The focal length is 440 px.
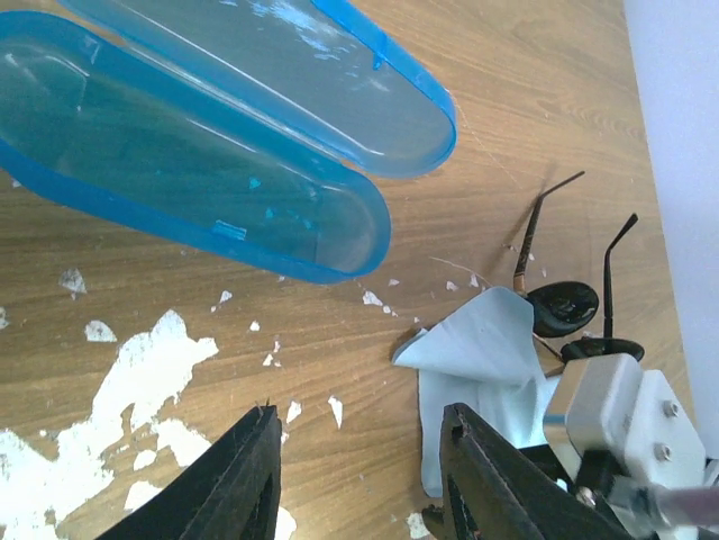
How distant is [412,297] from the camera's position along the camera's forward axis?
0.252m

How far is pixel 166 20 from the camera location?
145mm

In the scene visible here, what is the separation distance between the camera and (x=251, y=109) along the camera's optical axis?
18.5 centimetres

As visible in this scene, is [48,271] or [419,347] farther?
[419,347]

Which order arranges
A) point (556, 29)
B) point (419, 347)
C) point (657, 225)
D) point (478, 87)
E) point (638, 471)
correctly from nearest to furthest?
point (638, 471)
point (419, 347)
point (478, 87)
point (556, 29)
point (657, 225)

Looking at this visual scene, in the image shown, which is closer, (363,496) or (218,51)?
(218,51)

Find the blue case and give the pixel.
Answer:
[192, 147]

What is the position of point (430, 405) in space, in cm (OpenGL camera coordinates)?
(4.2, -7.4, -25.1)

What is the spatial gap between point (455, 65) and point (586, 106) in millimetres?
225

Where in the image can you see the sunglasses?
(564,305)

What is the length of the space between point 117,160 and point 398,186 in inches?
5.77

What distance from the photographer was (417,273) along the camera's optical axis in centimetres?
25.7

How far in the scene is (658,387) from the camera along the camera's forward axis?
154 mm

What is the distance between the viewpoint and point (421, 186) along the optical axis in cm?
26.9

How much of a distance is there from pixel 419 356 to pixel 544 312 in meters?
0.115

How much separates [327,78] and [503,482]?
0.482ft

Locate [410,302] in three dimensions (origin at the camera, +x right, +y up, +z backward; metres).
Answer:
(0.030, -0.015, -0.250)

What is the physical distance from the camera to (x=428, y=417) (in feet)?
0.814

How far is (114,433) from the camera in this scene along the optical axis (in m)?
0.150
